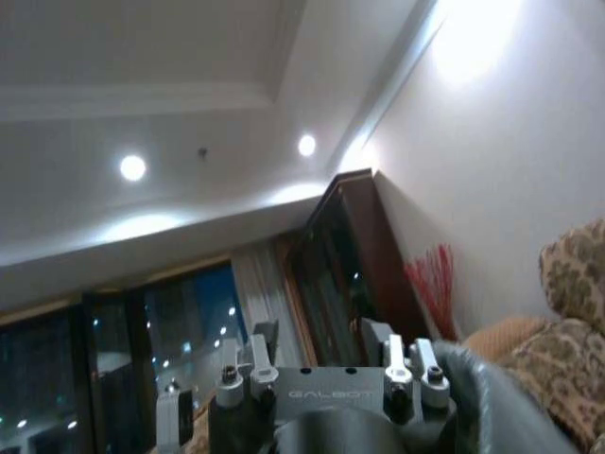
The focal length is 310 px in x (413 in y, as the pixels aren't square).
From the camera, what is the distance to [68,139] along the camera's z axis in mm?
1989

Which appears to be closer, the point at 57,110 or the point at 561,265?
the point at 561,265

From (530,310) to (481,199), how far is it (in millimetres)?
627

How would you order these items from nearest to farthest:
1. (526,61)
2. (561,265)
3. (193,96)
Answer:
1. (561,265)
2. (526,61)
3. (193,96)

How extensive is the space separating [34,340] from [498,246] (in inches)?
167.42

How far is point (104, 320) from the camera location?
340.2 cm

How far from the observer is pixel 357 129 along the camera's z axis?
3.233 metres

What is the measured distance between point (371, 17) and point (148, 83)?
5.418 feet

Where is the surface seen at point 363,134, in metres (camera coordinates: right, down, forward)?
(0.605, -0.768, 3.184)

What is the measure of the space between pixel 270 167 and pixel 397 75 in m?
1.419

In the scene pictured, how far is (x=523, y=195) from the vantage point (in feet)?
6.328

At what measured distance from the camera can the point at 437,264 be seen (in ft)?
8.188

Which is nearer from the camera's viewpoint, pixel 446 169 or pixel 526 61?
pixel 526 61

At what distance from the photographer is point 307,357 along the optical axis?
3.899 metres

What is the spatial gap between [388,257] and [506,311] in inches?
39.08

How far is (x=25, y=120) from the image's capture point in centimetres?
179.2

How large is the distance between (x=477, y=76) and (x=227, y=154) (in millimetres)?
2036

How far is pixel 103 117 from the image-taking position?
1966 millimetres

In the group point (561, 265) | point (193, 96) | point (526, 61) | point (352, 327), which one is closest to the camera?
point (561, 265)

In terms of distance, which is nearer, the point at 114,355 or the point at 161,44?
the point at 161,44

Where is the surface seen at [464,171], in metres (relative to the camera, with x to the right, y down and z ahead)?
(1.181, -0.343, 2.263)

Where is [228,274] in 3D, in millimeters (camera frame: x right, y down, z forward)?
(-1021, 411, 4085)

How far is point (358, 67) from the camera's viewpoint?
2652 mm
